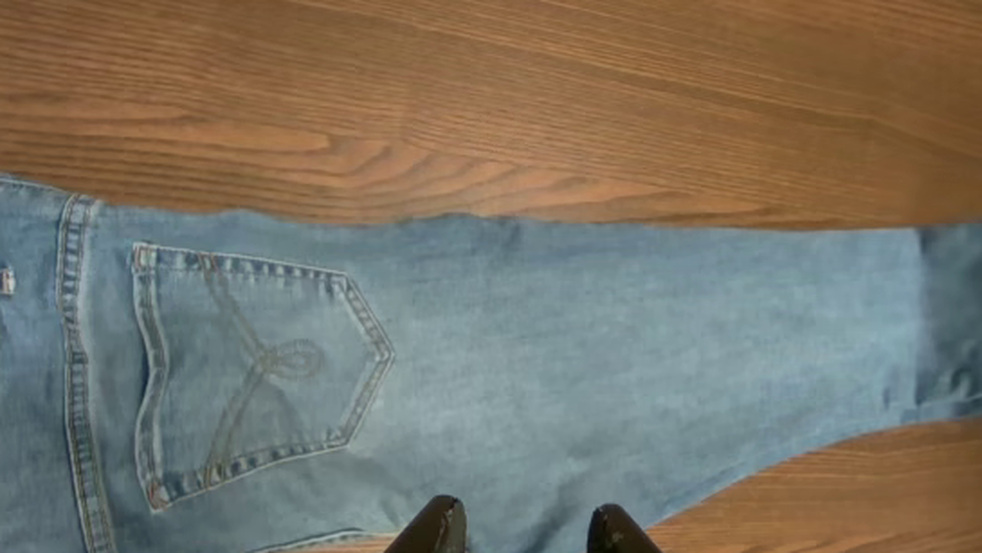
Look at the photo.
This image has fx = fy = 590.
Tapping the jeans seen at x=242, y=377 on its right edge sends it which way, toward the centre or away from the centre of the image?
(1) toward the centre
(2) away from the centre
(2)
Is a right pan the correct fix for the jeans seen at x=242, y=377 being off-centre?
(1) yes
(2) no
(2)
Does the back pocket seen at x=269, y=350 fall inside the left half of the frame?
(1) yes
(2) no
(1)
